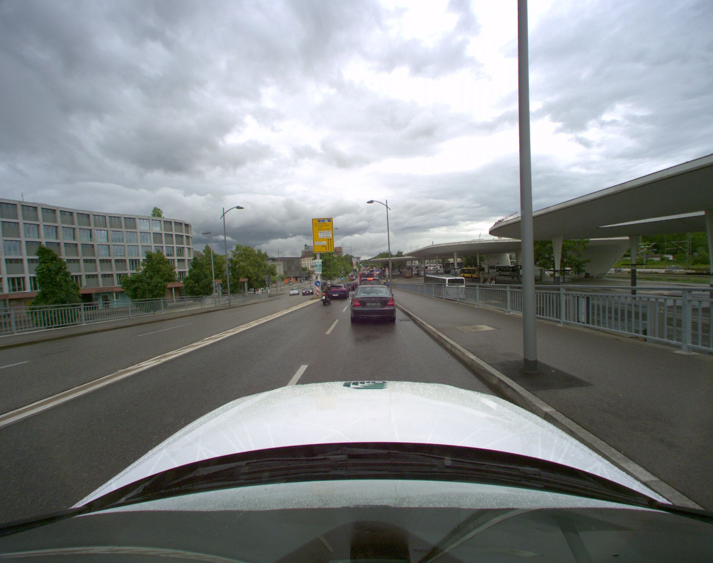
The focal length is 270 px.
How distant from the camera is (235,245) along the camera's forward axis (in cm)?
5674

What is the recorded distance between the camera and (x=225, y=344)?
22.2 ft

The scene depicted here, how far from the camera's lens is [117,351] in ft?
21.8

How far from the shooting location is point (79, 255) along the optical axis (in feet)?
203

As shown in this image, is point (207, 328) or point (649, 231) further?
point (649, 231)

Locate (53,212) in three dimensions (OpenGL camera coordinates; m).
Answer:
(-67.91, 14.64, -58.84)

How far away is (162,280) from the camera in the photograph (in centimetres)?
1801

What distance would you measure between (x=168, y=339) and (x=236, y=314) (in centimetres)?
713

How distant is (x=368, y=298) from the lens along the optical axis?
365 inches

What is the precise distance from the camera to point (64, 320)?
12.5 metres

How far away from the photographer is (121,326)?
40.1ft

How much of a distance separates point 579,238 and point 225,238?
112 feet

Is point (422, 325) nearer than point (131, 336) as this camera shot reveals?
Yes

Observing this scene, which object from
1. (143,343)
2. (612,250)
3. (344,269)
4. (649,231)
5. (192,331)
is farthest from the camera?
(344,269)

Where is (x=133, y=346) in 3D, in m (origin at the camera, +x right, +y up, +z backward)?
(-6.25, -1.80, -7.31)

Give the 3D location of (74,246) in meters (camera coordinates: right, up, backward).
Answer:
(-66.43, 7.62, -61.86)

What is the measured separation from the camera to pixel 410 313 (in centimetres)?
1123

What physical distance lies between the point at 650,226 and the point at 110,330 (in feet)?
118

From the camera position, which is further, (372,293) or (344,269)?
(344,269)

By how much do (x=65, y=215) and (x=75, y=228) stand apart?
3176 millimetres

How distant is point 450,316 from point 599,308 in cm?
442

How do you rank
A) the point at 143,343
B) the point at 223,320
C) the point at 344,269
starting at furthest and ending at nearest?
1. the point at 344,269
2. the point at 223,320
3. the point at 143,343

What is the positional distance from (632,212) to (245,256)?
6076cm
